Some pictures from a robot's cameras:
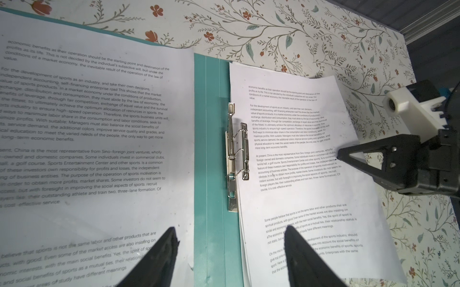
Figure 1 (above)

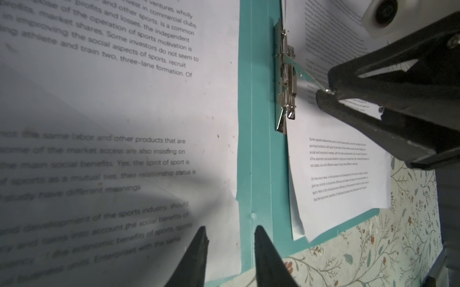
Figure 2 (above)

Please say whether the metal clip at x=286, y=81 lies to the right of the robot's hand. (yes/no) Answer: Yes
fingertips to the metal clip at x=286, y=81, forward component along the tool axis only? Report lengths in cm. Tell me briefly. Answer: 9.5 centimetres from the fingertips.
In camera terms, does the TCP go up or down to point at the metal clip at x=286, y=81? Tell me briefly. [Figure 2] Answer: Up, as the camera sees it.
